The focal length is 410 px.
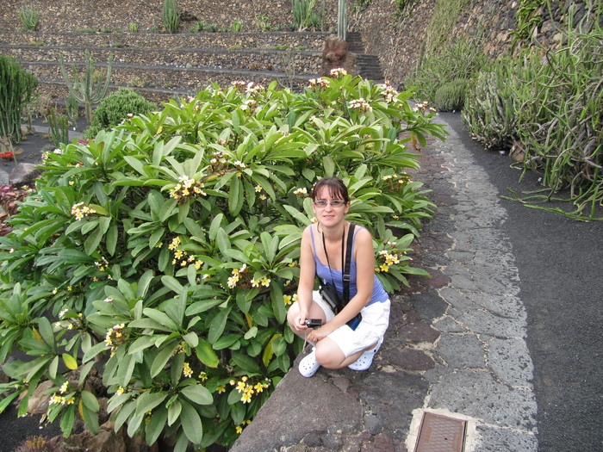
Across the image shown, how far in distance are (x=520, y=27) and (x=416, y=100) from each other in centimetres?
341

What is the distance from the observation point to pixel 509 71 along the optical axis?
16.2 ft

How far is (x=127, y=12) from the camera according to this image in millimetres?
22562

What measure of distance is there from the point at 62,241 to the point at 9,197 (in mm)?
2904

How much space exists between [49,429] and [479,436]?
9.88ft

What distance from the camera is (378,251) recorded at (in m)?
2.46

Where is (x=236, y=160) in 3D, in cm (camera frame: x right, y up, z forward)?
(-39, 40, 249)

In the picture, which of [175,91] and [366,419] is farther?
[175,91]

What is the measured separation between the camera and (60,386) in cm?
232

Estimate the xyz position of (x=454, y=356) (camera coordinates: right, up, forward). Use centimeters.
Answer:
(79, -68, 214)

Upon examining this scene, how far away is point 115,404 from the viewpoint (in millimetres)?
2105

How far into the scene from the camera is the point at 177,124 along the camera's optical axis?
3129 mm

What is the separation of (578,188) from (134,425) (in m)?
3.91

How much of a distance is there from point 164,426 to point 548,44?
643cm

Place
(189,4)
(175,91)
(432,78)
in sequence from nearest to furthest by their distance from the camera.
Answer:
1. (432,78)
2. (175,91)
3. (189,4)

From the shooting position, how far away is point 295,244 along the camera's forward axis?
7.47 feet

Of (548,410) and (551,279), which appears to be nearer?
(548,410)

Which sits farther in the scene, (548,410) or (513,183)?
(513,183)

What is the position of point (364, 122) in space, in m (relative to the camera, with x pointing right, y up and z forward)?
(0.54, 0.88, 3.51)

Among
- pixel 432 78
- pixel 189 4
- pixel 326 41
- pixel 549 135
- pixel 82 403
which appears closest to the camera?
pixel 82 403

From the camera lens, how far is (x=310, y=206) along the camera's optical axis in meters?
2.51

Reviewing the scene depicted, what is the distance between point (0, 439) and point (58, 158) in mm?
2146

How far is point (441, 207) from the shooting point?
3.96 m
